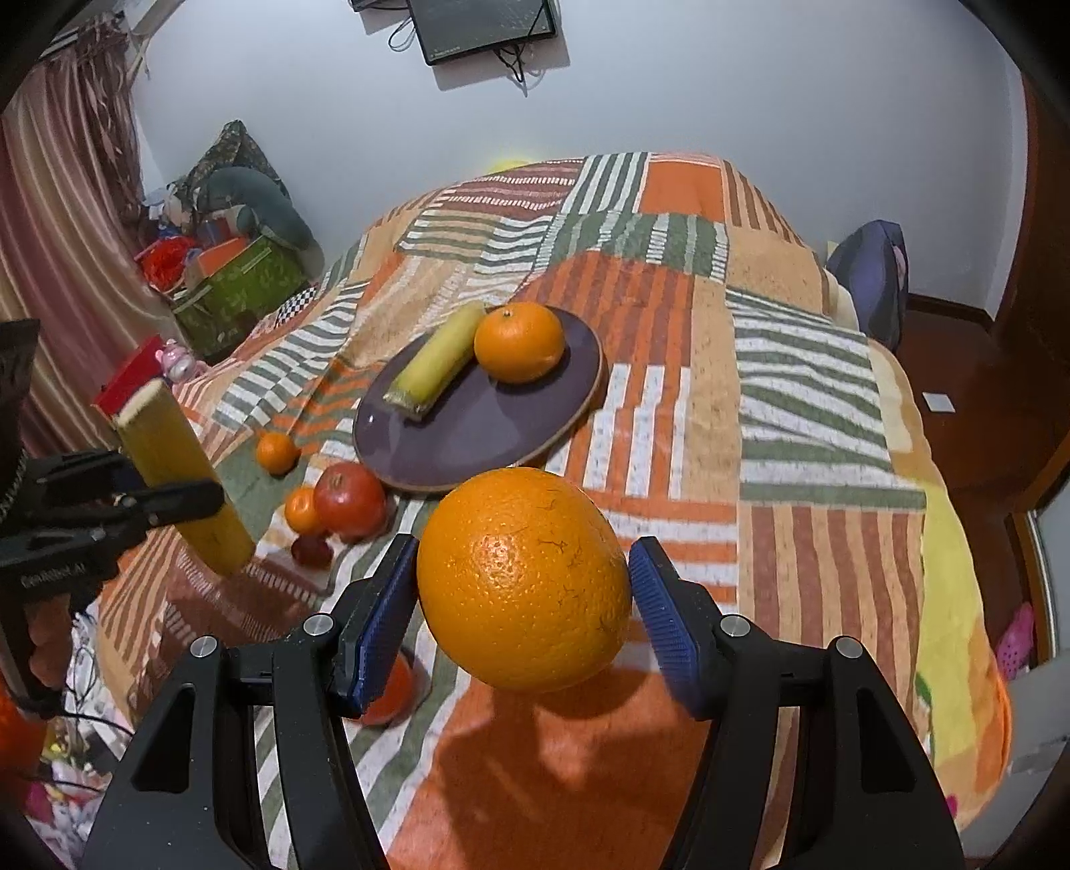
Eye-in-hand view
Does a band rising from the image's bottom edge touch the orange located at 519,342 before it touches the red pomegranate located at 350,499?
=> no
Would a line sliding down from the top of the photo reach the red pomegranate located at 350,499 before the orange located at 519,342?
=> no
